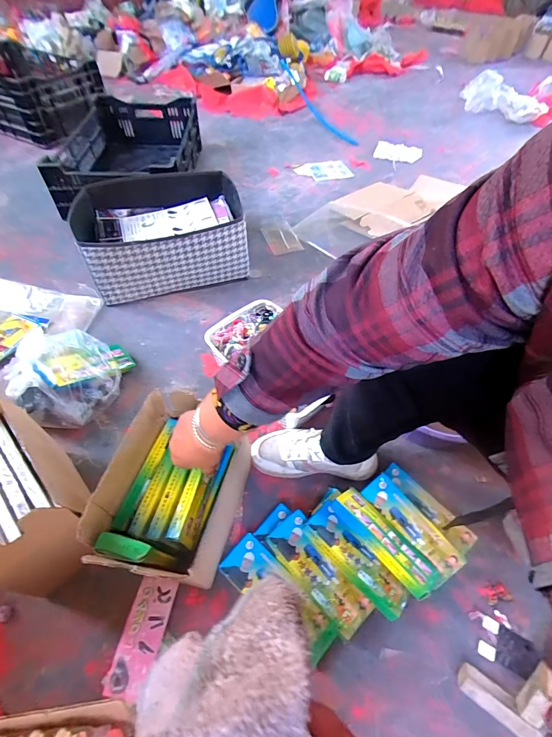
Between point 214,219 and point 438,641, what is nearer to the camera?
point 438,641

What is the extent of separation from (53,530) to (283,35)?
2863mm

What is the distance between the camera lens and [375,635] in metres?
0.554

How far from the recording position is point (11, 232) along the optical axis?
1.226 meters

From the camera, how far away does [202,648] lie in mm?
154

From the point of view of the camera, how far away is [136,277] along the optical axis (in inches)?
36.55

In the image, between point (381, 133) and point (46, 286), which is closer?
point (46, 286)

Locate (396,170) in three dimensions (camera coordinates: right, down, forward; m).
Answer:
(0.511, -0.842, 1.509)

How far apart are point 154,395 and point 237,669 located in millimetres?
439

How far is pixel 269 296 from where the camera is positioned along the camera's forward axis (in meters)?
1.012

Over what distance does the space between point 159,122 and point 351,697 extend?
6.872 ft

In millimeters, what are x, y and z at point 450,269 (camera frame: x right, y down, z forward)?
(102, -58, 208)

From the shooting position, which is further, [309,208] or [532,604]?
[309,208]

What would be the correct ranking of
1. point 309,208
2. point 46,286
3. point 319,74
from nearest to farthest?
point 46,286 < point 309,208 < point 319,74

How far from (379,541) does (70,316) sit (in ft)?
3.009

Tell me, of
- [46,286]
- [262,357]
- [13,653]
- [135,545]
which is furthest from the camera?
[46,286]

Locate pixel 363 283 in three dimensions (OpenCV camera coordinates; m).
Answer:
(0.068, -0.066, 0.276)

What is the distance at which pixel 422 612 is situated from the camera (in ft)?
1.868

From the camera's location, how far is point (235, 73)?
205.1 cm

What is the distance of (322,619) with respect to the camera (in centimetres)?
53.8

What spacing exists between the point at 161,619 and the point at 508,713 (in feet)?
1.643

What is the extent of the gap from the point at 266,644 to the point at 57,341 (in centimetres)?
74.0

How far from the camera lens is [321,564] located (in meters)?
0.564
